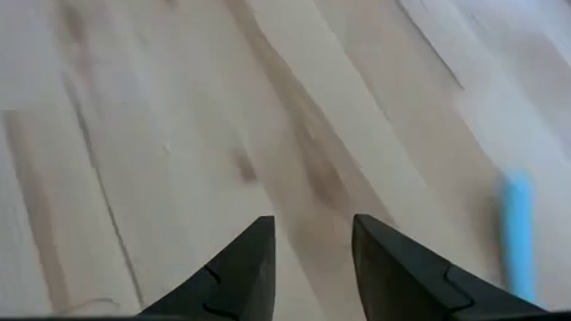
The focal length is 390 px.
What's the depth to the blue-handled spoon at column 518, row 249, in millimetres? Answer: 227 millimetres
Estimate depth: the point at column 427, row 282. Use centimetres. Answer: 6.7 centimetres
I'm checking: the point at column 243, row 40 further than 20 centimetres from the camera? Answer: Yes
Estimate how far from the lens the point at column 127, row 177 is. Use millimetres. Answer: 246 millimetres
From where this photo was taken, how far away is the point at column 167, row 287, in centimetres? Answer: 22.7 centimetres
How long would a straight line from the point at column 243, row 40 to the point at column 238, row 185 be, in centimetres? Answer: 10.4 centimetres
